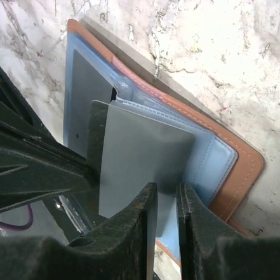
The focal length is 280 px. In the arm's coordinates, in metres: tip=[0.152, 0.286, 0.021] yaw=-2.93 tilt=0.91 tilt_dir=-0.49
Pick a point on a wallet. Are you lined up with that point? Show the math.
Wallet: at (240, 172)
Where the gripper would land if lowered straight down: (169, 187)
Gap right in the picture ≈ 0.038 m
Gap up in the picture ≈ 0.018 m
Picture right, in the arm's axes = (cos(yaw), sin(yaw)) = (cos(-2.93), sin(-2.93)) = (-0.978, -0.210)
Picture up, in the arm's axes = (-sin(yaw), cos(yaw)) = (0.210, -0.978)
Move = gap right × picture right + gap up × picture up = 0.038 × (-0.978, -0.210) + 0.018 × (0.210, -0.978) = (-0.033, -0.026) m
New position = tip + move = (0.152, 0.286) + (-0.033, -0.026) = (0.119, 0.260) m
Distance to move = √((-0.033)² + (-0.026)²) = 0.042 m
Lined up (within 0.02 m)? 0.042 ≥ 0.02, so no
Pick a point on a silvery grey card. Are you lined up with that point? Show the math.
Silvery grey card: at (145, 152)
Where the gripper would land if lowered straight down: (169, 187)
Gap right in the picture ≈ -0.011 m
Gap up in the picture ≈ 0.019 m
Picture right, in the arm's axes = (cos(yaw), sin(yaw)) = (cos(-2.93), sin(-2.93)) = (-0.978, -0.210)
Picture up, in the arm's axes = (-sin(yaw), cos(yaw)) = (0.210, -0.978)
Move = gap right × picture right + gap up × picture up = -0.011 × (-0.978, -0.210) + 0.019 × (0.210, -0.978) = (0.015, -0.016) m
New position = tip + move = (0.152, 0.286) + (0.015, -0.016) = (0.167, 0.270) m
Distance to move = √(0.015² + (-0.016)²) = 0.022 m
Lined up (within 0.02 m)? 0.022 ≥ 0.02, so no
